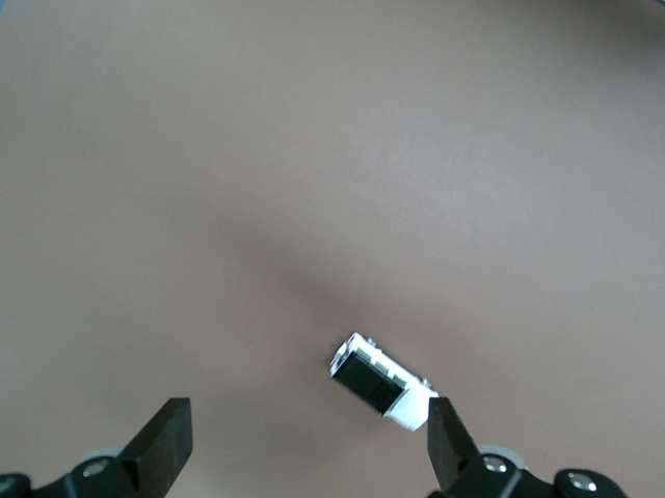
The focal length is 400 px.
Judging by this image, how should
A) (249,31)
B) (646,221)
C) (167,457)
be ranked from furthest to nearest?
(249,31)
(646,221)
(167,457)

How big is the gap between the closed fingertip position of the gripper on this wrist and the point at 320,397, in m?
0.34

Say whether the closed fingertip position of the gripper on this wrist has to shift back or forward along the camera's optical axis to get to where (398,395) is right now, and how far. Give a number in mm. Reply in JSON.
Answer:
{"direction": "forward", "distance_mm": 267}

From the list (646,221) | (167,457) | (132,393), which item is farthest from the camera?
(132,393)

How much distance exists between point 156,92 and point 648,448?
2.290 ft

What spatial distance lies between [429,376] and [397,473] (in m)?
0.13

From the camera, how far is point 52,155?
51.1 centimetres

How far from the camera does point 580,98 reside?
42.2cm

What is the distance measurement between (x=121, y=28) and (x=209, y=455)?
21.43 inches

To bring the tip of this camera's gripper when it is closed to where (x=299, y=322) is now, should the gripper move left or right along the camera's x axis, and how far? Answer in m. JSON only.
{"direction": "left", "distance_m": 0.033}

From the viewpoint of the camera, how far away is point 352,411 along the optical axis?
1.587 ft

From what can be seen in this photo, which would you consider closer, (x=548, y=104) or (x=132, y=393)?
(x=548, y=104)

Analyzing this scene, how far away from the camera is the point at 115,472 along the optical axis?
10.3 cm

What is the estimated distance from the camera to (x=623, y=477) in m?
0.45

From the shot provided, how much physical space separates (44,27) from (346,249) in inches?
18.39

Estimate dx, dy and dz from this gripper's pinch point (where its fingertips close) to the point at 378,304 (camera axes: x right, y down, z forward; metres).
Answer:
(0.060, -0.003, 0.305)

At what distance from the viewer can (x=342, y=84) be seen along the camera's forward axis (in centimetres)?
45.4

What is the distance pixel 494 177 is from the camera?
440mm

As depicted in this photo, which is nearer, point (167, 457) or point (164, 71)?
point (167, 457)

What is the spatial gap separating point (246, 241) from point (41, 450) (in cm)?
41.6

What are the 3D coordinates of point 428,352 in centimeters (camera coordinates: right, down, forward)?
(10.8, 11.4, 46.6)

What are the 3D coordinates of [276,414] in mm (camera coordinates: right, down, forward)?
(-73, 200, 497)

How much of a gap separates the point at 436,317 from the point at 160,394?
36.3cm

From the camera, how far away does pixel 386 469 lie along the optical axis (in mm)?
484

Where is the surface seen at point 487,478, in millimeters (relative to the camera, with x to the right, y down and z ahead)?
(37, 56, 98)

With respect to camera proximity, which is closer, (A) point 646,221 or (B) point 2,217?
(A) point 646,221

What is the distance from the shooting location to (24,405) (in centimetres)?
54.5
